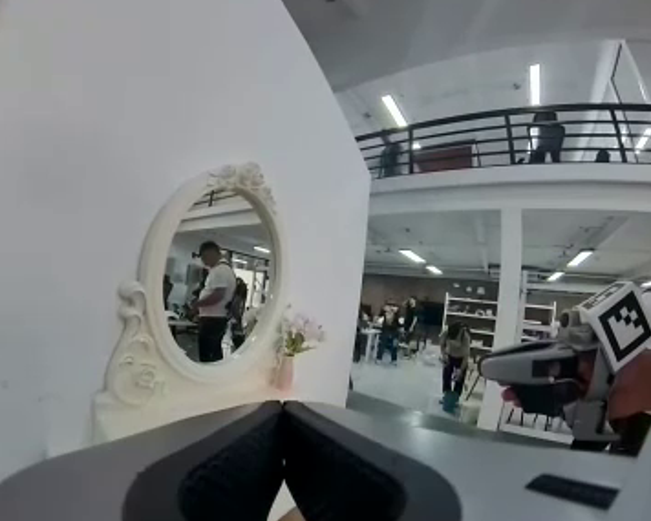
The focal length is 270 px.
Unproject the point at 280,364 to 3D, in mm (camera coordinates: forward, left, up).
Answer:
(959, 158, -382)

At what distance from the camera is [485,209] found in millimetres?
2980

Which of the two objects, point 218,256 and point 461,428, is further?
point 461,428

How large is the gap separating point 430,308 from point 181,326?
5457 millimetres

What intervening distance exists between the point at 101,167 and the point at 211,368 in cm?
62.7

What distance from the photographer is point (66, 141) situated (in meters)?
0.418

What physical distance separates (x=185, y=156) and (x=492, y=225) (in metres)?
3.997

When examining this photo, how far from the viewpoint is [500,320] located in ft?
8.733

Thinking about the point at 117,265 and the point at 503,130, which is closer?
the point at 117,265

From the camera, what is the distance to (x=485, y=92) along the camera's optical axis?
12.908 feet

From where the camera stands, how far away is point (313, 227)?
3.887ft

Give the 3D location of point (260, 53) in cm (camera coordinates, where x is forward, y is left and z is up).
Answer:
(89.0, 22.1, 78.7)

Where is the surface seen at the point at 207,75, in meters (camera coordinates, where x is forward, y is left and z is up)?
(0.708, 0.343, 0.573)

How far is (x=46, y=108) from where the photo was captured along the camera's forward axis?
0.369 meters

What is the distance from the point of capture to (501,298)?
266.3cm

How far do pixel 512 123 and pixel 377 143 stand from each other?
1.819m

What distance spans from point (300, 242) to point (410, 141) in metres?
3.160

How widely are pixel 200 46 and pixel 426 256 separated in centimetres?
546.9

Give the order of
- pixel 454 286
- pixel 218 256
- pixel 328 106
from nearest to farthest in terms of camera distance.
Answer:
pixel 218 256, pixel 328 106, pixel 454 286

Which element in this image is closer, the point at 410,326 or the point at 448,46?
the point at 448,46

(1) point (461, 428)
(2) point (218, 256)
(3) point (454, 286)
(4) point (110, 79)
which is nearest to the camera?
(4) point (110, 79)

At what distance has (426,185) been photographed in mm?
3206

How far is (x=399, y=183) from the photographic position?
131.35 inches
